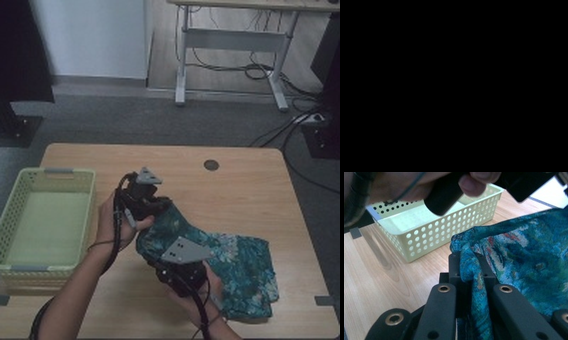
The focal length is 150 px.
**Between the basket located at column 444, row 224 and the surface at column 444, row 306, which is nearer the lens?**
surface at column 444, row 306

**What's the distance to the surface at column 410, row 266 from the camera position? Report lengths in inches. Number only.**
12

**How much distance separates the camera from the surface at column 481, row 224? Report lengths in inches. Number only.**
16

